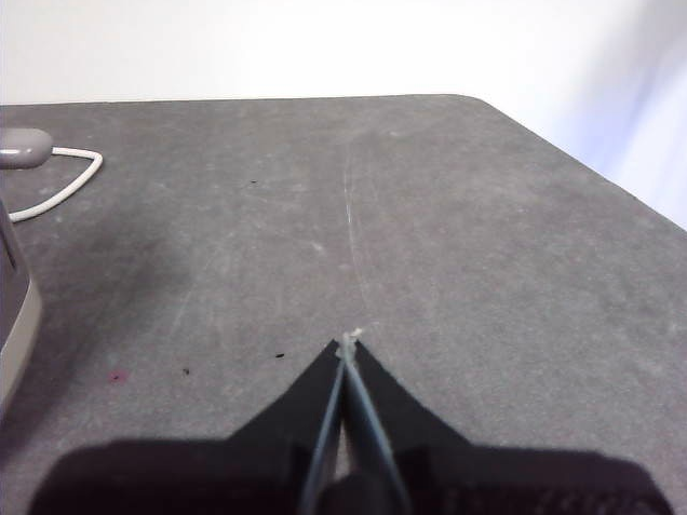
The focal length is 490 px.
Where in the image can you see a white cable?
(71, 190)

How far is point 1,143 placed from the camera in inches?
8.53

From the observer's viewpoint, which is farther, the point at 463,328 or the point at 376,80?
the point at 376,80

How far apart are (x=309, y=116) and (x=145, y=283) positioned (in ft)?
1.32

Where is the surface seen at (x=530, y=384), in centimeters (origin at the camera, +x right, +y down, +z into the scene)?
(10.8, 7.4, 28.1)

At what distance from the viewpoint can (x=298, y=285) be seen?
1.149ft

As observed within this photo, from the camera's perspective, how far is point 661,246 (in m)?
0.41

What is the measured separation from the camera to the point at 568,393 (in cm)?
27.6

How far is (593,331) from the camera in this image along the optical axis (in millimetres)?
320

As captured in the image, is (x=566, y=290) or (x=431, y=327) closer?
(x=431, y=327)

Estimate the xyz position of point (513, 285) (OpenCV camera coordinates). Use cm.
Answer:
(12.6, 2.1, 35.9)

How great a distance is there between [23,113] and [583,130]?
0.83 metres

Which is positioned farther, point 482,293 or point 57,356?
point 482,293

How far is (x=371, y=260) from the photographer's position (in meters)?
0.38

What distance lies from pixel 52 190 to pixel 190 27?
32.7cm

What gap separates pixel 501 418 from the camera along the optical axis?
10.25 inches

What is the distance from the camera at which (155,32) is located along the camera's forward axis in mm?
656

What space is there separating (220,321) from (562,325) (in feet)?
0.74
